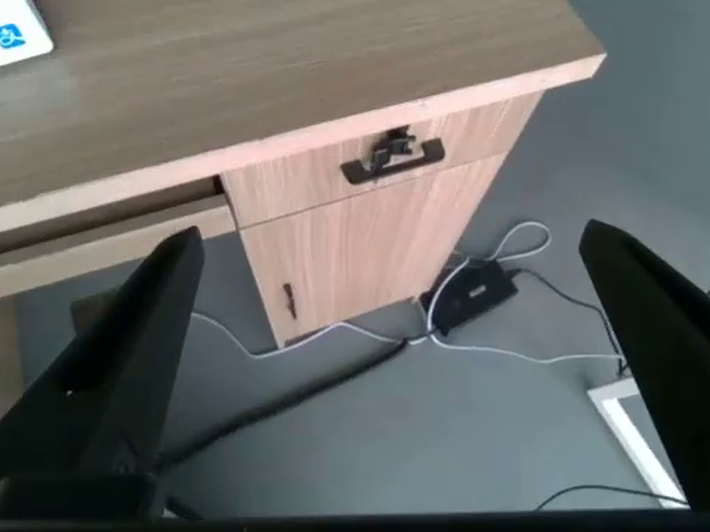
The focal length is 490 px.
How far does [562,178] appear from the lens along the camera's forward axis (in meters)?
1.35

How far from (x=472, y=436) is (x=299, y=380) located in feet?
1.28

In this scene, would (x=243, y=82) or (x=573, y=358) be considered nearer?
(x=243, y=82)

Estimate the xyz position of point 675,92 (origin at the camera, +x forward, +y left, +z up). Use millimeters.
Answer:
(1516, -1015, 551)

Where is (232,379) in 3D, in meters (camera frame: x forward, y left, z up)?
(1.021, 0.257, -0.240)

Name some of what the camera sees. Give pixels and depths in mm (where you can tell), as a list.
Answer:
- drawer handle [389,152]
- power brick [474,293]: 1132 mm

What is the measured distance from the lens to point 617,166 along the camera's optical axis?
1.39 metres

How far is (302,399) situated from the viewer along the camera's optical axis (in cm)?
102.4

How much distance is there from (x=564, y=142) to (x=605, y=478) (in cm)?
89.4

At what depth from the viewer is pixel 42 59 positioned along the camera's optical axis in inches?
14.98

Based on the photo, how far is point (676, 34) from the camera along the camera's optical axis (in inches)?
63.66

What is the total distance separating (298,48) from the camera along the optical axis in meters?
0.42

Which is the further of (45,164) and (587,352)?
(587,352)

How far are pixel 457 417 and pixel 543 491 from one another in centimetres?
23.2

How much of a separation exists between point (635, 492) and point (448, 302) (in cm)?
56.7

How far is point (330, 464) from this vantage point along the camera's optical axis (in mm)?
986

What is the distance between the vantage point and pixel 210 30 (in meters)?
0.42

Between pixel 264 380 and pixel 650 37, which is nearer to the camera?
pixel 264 380
